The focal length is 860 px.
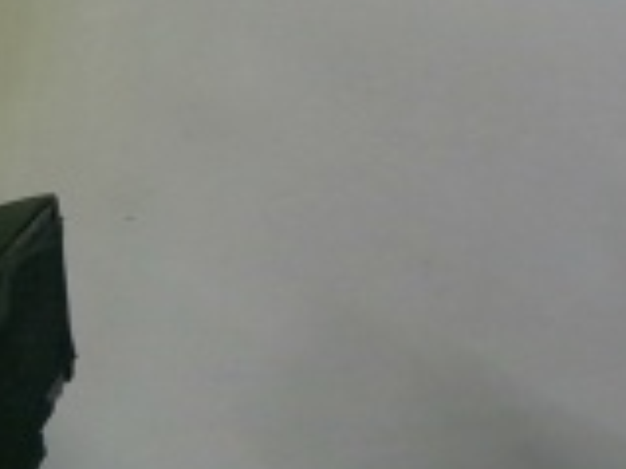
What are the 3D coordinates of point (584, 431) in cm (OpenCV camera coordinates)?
(4.3, 3.1, 13.5)

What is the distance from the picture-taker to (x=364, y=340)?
143mm

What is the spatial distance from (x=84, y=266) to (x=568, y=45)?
0.345 feet

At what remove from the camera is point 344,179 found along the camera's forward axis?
0.158m

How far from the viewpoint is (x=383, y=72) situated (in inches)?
6.72

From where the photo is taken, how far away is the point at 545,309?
0.145 m

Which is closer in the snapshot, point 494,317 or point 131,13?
point 494,317

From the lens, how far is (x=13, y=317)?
80mm

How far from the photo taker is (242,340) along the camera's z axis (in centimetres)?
14.3

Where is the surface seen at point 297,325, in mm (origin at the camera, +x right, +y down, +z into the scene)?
(-3, 15, 144)

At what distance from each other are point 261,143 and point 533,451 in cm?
7.3

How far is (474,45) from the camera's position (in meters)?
0.174

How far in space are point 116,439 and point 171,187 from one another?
0.047m

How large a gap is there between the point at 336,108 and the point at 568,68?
4.8 centimetres

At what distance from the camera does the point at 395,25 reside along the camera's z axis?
0.579ft

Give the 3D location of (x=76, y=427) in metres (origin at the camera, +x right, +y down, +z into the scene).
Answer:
(-0.037, 0.030, 0.136)

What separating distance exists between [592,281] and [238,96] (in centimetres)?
7.5

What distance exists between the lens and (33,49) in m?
0.175

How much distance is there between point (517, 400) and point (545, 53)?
0.242ft
